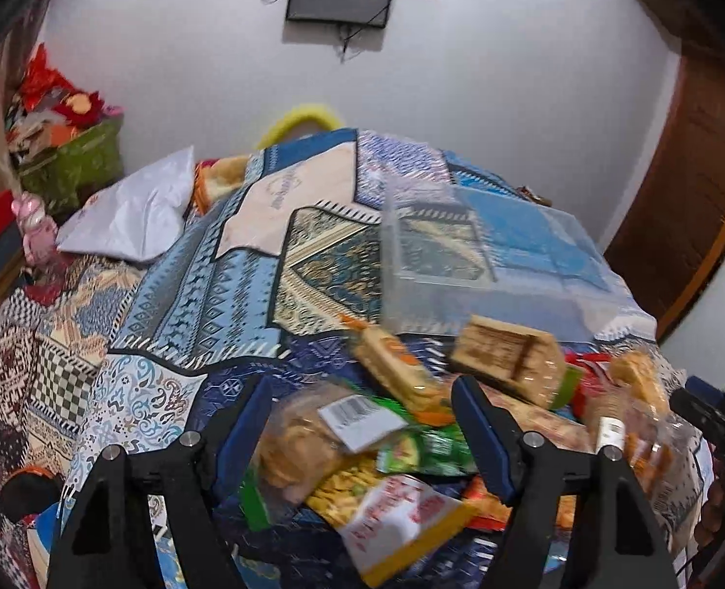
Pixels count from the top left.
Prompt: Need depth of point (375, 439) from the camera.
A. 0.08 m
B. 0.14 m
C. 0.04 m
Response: B

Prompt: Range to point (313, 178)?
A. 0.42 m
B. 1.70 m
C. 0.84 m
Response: A

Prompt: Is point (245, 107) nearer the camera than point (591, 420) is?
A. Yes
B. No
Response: B

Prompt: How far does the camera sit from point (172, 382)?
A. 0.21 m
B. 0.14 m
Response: A

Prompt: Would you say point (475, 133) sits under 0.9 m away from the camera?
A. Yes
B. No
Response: B

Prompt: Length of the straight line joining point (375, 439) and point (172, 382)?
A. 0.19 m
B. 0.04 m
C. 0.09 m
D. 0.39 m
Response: A

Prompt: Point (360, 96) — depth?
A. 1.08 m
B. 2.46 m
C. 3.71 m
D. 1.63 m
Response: A

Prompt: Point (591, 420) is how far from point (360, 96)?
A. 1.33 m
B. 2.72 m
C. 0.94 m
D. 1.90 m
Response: A

